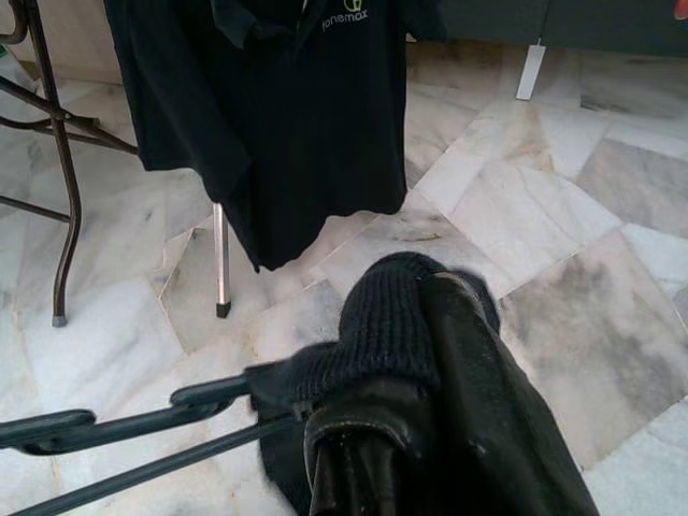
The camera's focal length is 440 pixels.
**Question:** What distance separates the surface at 43,477 from the camera?
**Answer:** 79 centimeters

**Question:** Which is more close to camera, the surface at 253,160 or the surface at 517,317?
**Answer:** the surface at 253,160

**Question:** Estimate how far from the lens the surface at 601,428 is.
**Answer:** 74 centimeters

**Question:** How far is the surface at 113,257 from me, looking through this camera?
**Answer:** 106 centimeters

